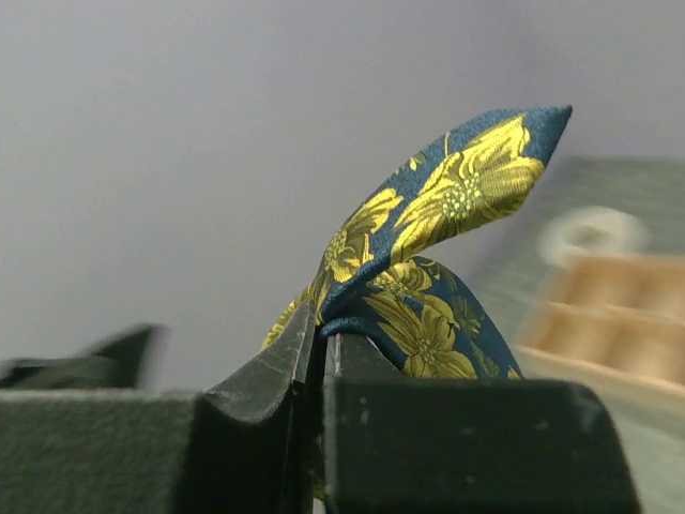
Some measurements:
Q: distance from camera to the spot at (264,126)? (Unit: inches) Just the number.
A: 22.5
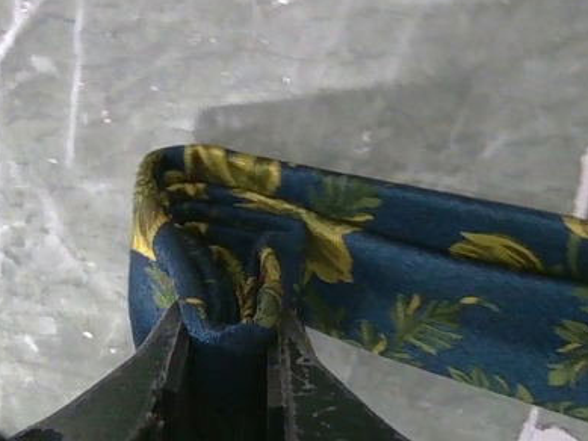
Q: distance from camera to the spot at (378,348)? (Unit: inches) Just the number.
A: 6.6
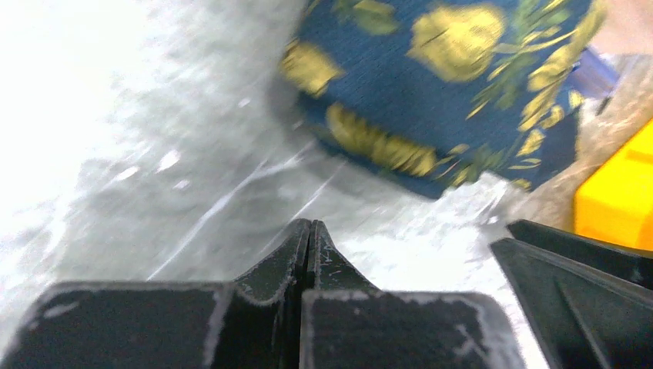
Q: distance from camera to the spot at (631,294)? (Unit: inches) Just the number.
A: 6.0
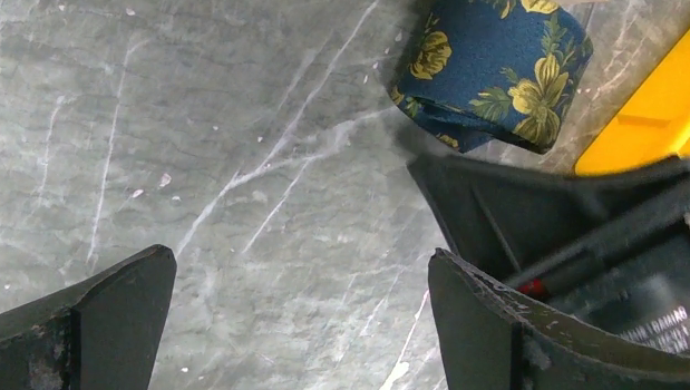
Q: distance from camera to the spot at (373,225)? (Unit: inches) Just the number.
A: 11.4
